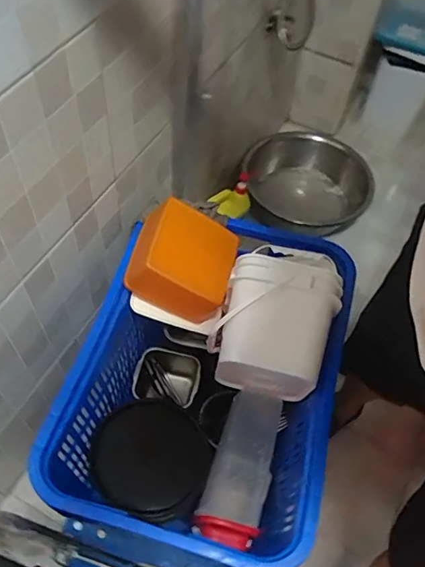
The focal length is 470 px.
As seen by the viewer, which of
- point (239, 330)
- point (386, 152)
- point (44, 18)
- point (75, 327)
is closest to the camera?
point (44, 18)

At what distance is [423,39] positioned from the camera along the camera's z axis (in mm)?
1788

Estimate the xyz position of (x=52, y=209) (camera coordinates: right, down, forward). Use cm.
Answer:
(-27.7, -12.5, 82.2)

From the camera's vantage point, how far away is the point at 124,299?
0.925 meters

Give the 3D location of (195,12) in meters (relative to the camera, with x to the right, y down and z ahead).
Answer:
(-0.036, -0.520, 0.995)

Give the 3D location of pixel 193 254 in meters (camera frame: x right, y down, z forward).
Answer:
(-0.037, -0.053, 0.919)

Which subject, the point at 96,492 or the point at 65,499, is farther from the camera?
the point at 96,492

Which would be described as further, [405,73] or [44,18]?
[405,73]

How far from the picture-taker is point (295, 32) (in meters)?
1.355

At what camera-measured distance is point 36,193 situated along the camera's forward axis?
30.37 inches

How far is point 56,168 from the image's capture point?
79.1cm

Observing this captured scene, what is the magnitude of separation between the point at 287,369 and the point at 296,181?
112.2cm

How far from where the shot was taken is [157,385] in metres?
1.034

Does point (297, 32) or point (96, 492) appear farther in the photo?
point (297, 32)

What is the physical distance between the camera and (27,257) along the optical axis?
813 mm

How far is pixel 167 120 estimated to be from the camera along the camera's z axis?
108.8 cm

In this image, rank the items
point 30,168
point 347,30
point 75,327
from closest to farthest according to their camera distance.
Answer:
1. point 30,168
2. point 75,327
3. point 347,30

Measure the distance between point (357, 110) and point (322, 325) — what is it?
57.73 inches

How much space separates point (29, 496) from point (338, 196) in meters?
1.393

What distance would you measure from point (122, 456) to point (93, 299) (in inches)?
14.47

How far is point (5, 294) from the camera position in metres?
0.788

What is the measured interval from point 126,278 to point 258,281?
0.842 ft

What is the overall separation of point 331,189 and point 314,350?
1.089m
